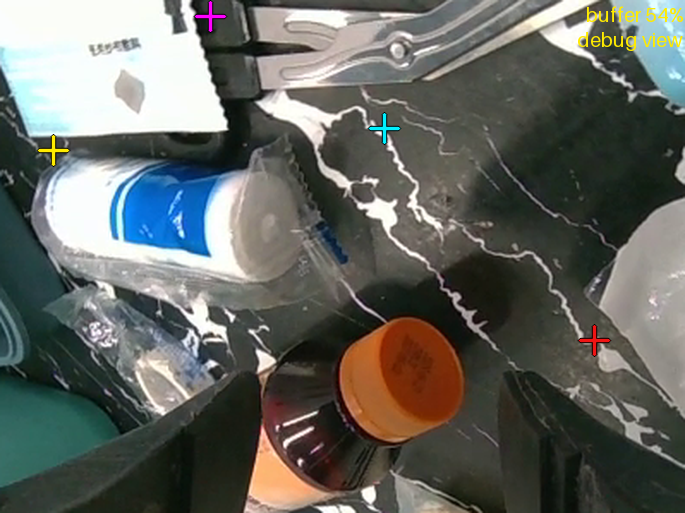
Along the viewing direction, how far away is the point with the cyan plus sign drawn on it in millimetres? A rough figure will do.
167
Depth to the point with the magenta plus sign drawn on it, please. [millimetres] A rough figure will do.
176
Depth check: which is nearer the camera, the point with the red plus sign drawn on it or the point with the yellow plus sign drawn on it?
point with the red plus sign drawn on it
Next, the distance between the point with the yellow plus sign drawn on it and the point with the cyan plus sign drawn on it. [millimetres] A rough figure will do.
141
